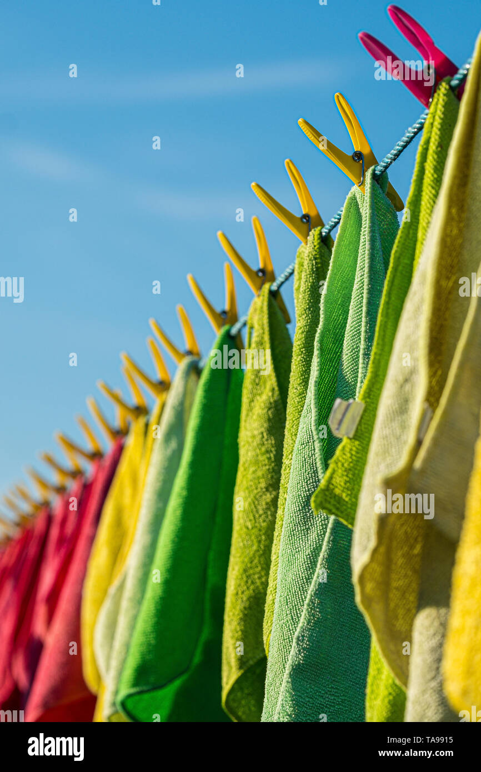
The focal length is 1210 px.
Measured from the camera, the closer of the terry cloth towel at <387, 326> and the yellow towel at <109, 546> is the terry cloth towel.
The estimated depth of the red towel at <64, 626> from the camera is 118.0 cm.
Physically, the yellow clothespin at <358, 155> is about 8.6 cm in length.
